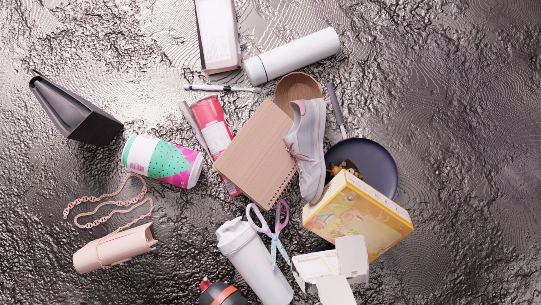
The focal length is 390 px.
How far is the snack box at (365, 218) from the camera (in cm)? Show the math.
Edge pixels: (325, 186), (404, 237)
Actual size across the view ~ 21.1 cm
Size in the image = sqrt((404 - 325)**2 + (237 - 186)**2) = 94 px
Distance = focal length * actual size / size in the image = 390 * 21.1 / 94 = 87.5 cm
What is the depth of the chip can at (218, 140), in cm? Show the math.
Edge pixels: (199, 99), (240, 193)
Actual size across the view ~ 23.6 cm
Size in the image = sqrt((240 - 199)**2 + (193 - 99)**2) = 103 px
Distance = focal length * actual size / size in the image = 390 * 23.6 / 103 = 89.4 cm
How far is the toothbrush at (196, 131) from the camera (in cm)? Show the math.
Edge pixels: (179, 102), (213, 161)
Actual size across the view ~ 16.2 cm
Size in the image = sqrt((213 - 179)**2 + (161 - 102)**2) = 68 px
Distance = focal length * actual size / size in the image = 390 * 16.2 / 68 = 92.9 cm
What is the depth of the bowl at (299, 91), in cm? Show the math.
Edge pixels: (277, 106), (314, 78)
Actual size across the view ~ 10.8 cm
Size in the image = sqrt((314 - 277)**2 + (106 - 78)**2) = 46 px
Distance = focal length * actual size / size in the image = 390 * 10.8 / 46 = 91.6 cm
